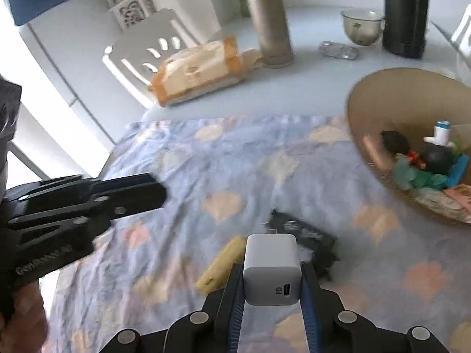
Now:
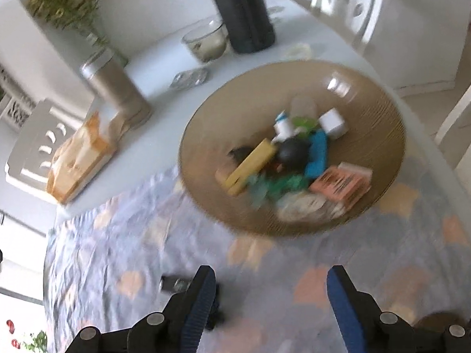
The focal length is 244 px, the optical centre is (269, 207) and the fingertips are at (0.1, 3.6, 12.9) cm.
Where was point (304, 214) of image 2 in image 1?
[443, 208]
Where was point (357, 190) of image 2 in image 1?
out of view
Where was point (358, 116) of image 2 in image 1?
out of view
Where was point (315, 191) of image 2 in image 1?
[450, 196]
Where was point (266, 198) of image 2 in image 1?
[411, 183]
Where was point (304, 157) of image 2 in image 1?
[448, 166]
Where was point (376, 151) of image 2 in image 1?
out of view
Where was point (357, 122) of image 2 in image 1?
out of view
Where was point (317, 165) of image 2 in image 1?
[454, 178]
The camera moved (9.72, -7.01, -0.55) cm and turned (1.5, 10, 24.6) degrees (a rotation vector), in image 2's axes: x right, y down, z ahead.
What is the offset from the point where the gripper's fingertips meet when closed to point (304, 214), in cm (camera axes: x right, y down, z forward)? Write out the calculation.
Same point in image 1: (443, 208)
Lens distortion: too large to triangulate
Depth by eye ≈ 24.4 cm
Right of the camera = (x − centre x) × depth / focal length = (304 − 269) × 24.4 / 244 = 3.5 cm
Down from the camera = (y − centre y) × depth / focal length = (214 − 207) × 24.4 / 244 = 0.7 cm
Offset = (right, down, depth) − fingertips = (3.5, 0.7, 24.4) − (0.1, 3.6, 12.9) = (3.4, -2.9, 11.5) cm
Would the fingertips close on that exact spot? no
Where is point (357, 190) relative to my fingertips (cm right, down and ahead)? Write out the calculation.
Same point in image 1: out of view, so can't triangulate
Depth by eye ≈ 23.9 cm
Right of the camera ≈ 9.1 cm
Down from the camera ≈ -1.8 cm
Offset = (right, down, depth) − fingertips = (9.1, -1.8, 23.9) − (0.1, 3.6, 12.9) = (9.0, -5.4, 11.0) cm
Would the fingertips close on that exact spot? no
